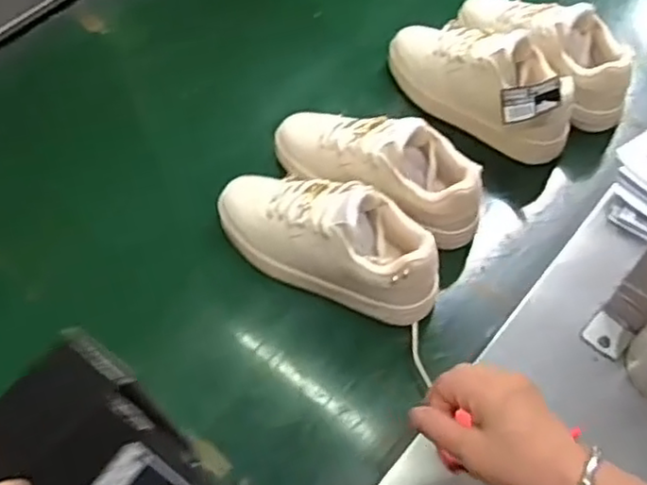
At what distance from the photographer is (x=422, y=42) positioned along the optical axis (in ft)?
2.698

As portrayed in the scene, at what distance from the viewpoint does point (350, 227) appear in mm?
614

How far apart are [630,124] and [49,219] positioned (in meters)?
0.725

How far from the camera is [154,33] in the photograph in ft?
3.112

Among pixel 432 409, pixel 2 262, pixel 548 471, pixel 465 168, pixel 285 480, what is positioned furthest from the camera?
pixel 2 262

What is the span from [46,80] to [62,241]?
0.874ft

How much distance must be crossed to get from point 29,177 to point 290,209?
1.169ft

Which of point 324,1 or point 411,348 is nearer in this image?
point 411,348

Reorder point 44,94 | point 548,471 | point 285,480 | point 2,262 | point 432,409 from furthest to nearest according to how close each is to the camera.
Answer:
point 44,94 → point 2,262 → point 285,480 → point 432,409 → point 548,471

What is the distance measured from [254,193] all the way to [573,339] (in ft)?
1.170

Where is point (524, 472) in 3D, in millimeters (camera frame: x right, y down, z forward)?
(121, 138, 397)

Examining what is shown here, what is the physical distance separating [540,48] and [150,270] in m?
0.515

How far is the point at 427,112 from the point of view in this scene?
0.825 m

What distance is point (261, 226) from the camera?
69.0 centimetres

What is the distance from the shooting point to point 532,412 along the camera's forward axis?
0.411 meters

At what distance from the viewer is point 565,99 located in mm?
716

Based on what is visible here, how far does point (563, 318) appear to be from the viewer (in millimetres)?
673

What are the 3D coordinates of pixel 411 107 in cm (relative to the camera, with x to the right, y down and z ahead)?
(11.0, -16.9, 83.5)

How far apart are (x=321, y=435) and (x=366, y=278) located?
154mm

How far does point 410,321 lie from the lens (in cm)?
65.1

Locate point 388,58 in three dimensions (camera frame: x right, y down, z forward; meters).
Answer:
(0.085, -0.238, 0.869)

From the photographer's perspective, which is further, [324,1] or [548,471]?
[324,1]

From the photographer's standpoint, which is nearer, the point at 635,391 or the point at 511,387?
the point at 511,387
